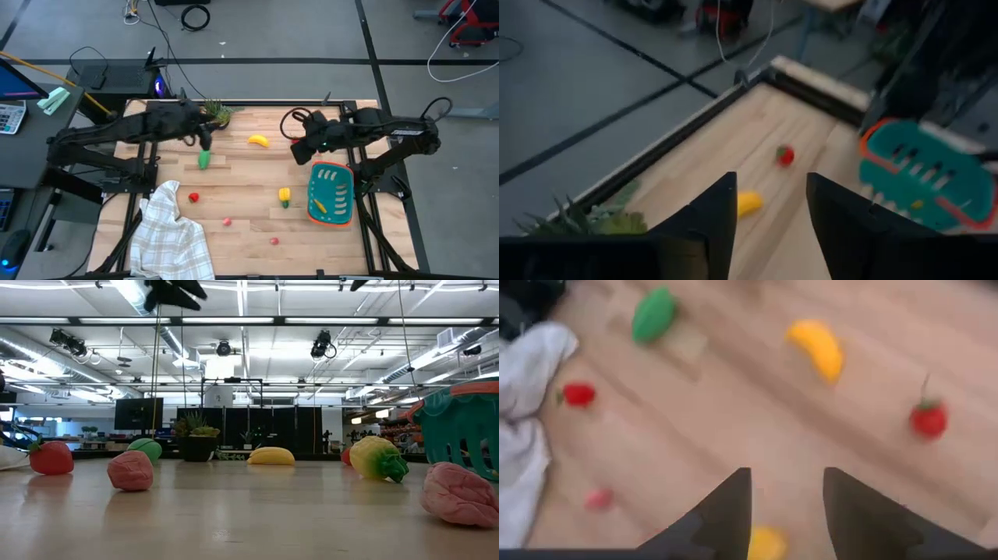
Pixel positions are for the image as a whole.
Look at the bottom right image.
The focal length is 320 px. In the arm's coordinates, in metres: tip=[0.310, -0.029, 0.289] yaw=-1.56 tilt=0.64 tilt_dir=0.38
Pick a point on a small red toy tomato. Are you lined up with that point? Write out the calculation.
Small red toy tomato: pixel (928, 420)
Going straight down, the gripper lands at: (834, 492)
Error right in the image ≈ 0.109 m
Error up in the image ≈ 0.079 m
Image right, in the arm's axes = (cos(yaw), sin(yaw)) = (cos(-1.56), sin(-1.56)) = (0.011, -1.000)
Image up, in the arm's axes = (-sin(yaw), cos(yaw)) = (1.000, 0.011)
Move = error right * image right + error up * image up = 0.109 * (0.011, -1.000) + 0.079 * (1.000, 0.011) = (0.080, -0.108) m
Goal = tip + move = (0.310, -0.029) + (0.080, -0.108) = (0.390, -0.137) m
Length of the move = sqrt(0.080^2 + (-0.108)^2) = 0.134 m
Lined up (within 0.02 m)? 0.134 >= 0.02, so no
